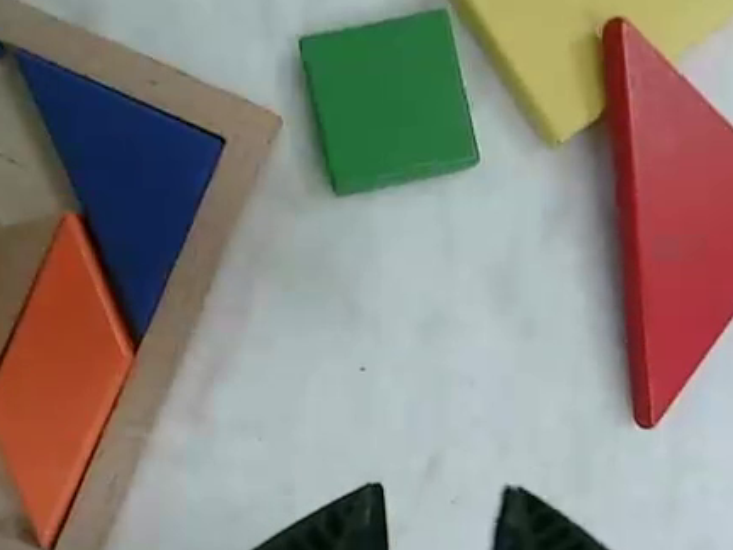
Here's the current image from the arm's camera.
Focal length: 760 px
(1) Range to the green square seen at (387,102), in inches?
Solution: approx. 7.0 inches
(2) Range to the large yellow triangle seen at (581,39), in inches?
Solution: approx. 7.2 inches
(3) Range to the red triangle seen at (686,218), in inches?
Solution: approx. 7.3 inches
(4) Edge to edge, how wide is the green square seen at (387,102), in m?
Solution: approx. 0.035 meters
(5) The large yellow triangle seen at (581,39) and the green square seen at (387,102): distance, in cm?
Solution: approx. 4.9 centimeters
